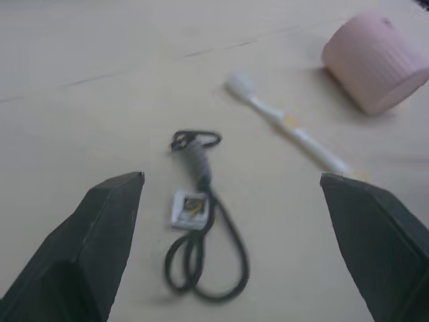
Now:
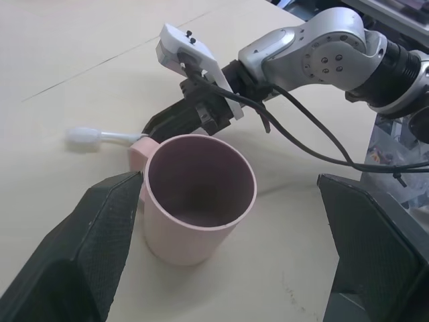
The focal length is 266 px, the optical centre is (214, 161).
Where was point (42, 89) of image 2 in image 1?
[175, 46]
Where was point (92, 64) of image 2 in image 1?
[227, 33]
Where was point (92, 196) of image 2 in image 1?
on the gripper
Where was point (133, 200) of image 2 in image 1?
on the gripper
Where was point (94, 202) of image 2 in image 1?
on the gripper
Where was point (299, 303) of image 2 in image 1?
out of view
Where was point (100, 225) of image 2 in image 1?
on the gripper
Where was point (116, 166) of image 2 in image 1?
[234, 148]
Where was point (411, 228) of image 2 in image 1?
on the gripper
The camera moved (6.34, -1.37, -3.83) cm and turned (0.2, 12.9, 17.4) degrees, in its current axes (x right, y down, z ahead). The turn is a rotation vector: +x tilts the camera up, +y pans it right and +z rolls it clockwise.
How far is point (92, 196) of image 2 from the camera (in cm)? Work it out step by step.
Same point in image 1: it moves with the camera, so can't triangulate
Depth by eye ≈ 7.3 cm
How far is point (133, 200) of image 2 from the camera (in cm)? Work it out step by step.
Same point in image 1: it moves with the camera, so can't triangulate
Depth by eye ≈ 9.0 cm
